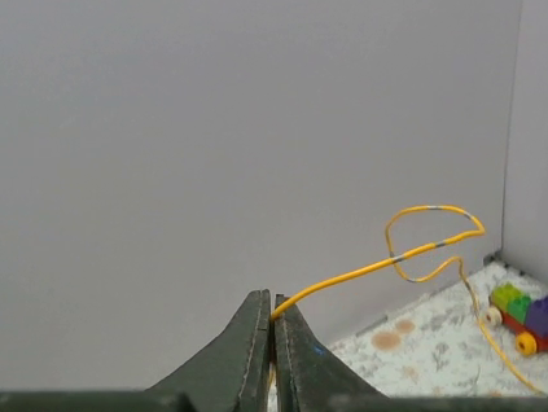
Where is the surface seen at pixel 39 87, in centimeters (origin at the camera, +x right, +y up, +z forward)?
(-20.5, 10.3, 45.3)

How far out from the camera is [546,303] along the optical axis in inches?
24.76

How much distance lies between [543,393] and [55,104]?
0.625m

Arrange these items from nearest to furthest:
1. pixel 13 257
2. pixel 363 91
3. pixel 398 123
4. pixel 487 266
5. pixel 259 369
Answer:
1. pixel 259 369
2. pixel 13 257
3. pixel 363 91
4. pixel 398 123
5. pixel 487 266

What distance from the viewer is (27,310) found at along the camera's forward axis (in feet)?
1.675

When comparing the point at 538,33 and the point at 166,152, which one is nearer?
the point at 166,152

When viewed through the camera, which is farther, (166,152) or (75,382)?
(75,382)

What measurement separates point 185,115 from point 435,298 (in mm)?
482

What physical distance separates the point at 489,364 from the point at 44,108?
0.597 meters

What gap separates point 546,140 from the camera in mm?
718

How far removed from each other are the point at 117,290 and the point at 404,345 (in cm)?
39.9

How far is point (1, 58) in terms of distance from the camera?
1.419ft

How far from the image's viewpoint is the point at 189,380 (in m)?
0.082

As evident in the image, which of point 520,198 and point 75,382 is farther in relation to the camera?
point 520,198

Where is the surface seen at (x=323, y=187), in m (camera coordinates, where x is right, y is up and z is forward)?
(0.061, 0.023, 0.638)

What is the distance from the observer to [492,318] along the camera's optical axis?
699mm

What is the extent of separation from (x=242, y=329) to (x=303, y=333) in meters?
0.013

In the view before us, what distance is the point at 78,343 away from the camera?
1.800ft

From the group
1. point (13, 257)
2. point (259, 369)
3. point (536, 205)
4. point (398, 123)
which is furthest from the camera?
point (536, 205)

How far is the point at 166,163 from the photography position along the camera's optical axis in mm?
531

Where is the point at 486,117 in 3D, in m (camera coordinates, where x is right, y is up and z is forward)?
(0.304, 0.126, 0.734)

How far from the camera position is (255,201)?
1.968 feet

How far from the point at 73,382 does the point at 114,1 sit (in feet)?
1.318
